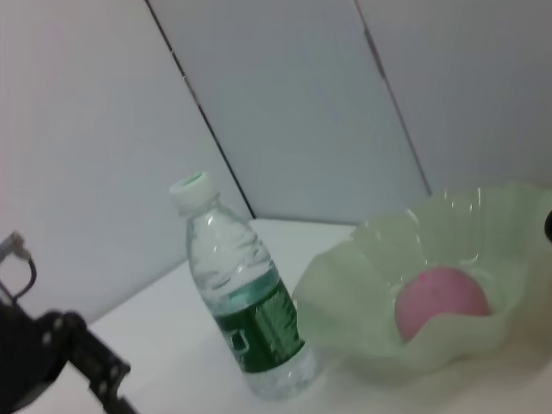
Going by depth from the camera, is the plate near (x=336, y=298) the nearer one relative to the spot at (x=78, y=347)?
No.

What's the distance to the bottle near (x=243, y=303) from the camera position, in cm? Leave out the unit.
45.3

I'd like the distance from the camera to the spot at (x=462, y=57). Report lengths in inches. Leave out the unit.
19.2

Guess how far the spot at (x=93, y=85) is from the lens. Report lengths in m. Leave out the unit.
0.826

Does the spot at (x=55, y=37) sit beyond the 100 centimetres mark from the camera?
No.

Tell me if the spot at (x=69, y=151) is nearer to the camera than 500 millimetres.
No.

